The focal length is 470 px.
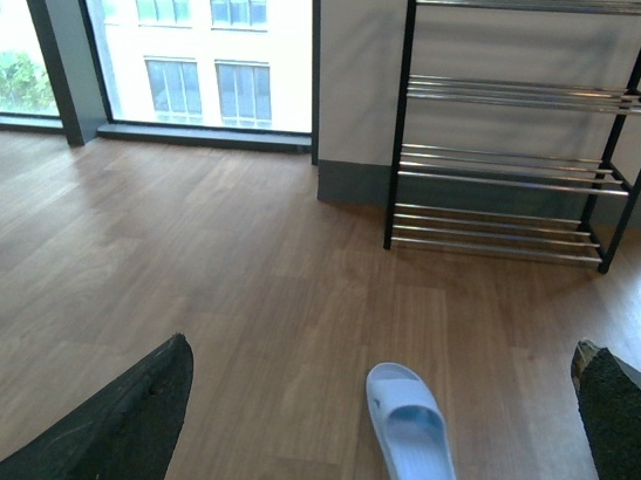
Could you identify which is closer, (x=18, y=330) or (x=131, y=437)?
(x=131, y=437)

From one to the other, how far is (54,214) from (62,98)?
0.59 m

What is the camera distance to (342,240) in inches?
43.71

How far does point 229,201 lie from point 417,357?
730 millimetres

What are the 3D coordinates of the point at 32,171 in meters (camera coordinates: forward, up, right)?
(1.525, 0.219, -0.923)

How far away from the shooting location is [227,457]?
25.03 inches

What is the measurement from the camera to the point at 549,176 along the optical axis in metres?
1.13

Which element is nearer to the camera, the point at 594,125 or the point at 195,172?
the point at 594,125

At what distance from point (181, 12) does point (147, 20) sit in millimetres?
134

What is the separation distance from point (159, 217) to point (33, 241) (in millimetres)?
296

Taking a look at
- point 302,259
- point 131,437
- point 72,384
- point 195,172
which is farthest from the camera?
point 195,172

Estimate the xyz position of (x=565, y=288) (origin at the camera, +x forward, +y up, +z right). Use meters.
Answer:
(0.927, -0.099, 0.497)

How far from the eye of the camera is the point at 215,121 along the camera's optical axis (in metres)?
1.80

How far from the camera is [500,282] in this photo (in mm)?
947

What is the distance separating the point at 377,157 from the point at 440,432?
2.399 feet

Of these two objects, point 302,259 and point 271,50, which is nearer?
point 302,259

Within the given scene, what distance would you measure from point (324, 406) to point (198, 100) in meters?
1.40

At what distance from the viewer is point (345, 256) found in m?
1.05

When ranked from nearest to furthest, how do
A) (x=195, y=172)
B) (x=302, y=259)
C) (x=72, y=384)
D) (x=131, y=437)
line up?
1. (x=131, y=437)
2. (x=72, y=384)
3. (x=302, y=259)
4. (x=195, y=172)

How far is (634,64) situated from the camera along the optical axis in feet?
3.15

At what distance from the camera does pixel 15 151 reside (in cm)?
168.6

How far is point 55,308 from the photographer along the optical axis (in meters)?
0.92

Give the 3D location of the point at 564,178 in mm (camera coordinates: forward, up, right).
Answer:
(1124, 150, 596)
